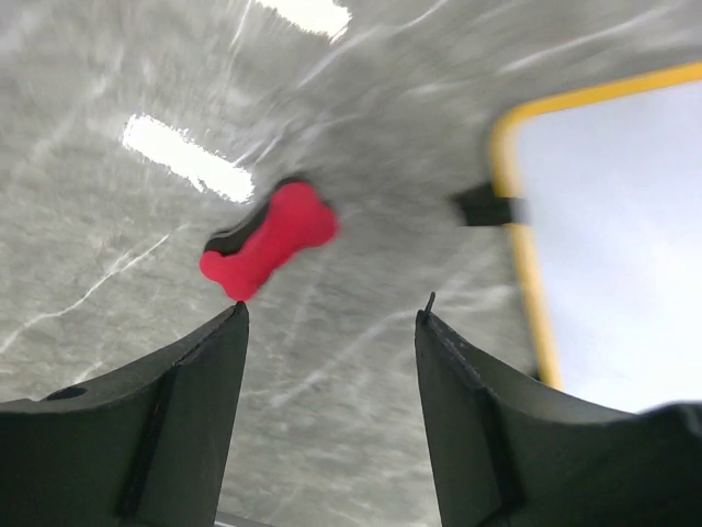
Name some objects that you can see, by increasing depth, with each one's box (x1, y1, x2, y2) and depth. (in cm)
- whiteboard with yellow frame: [490, 63, 702, 412]; 20.3 cm
- red bone-shaped toy: [200, 177, 339, 301]; 21.7 cm

